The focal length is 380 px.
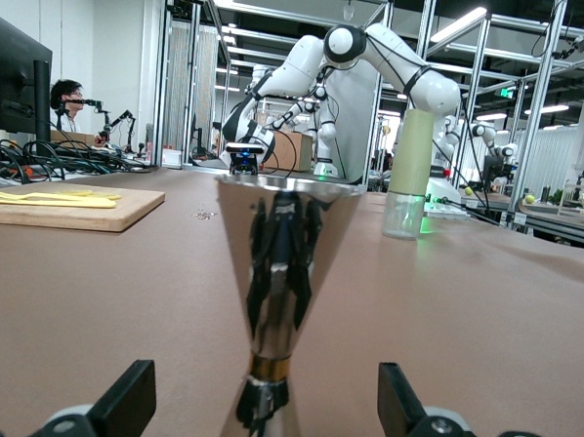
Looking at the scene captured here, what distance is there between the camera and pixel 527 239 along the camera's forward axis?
0.885 metres

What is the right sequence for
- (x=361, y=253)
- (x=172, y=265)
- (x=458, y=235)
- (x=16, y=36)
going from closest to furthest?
(x=172, y=265) → (x=361, y=253) → (x=458, y=235) → (x=16, y=36)

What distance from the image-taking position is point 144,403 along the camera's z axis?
0.452 feet

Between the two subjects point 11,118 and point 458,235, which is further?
point 11,118

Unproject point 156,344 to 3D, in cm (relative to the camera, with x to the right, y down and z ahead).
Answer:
(-8.4, 7.8, 23.1)

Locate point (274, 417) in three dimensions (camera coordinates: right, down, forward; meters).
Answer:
(-0.006, 0.067, 0.124)

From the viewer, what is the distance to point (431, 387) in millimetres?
220

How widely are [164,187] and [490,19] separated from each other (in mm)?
2382

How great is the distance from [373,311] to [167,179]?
109.6cm

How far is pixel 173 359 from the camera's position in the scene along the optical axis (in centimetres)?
21.7

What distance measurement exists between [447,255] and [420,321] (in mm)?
315

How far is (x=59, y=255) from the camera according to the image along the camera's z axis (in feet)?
1.234

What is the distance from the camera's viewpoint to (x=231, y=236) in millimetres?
111

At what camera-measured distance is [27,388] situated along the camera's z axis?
17.7 cm

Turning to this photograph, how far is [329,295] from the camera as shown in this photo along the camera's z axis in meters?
0.357

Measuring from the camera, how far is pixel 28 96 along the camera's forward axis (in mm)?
1244

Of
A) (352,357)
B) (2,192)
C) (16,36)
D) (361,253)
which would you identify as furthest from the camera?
(16,36)

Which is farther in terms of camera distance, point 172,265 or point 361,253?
point 361,253

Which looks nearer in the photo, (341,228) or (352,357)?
(341,228)

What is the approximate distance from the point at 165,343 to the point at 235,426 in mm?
122

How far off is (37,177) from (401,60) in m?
1.011

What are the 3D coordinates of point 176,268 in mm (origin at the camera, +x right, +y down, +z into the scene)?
(-116, 50, 378)

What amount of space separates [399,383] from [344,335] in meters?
0.152
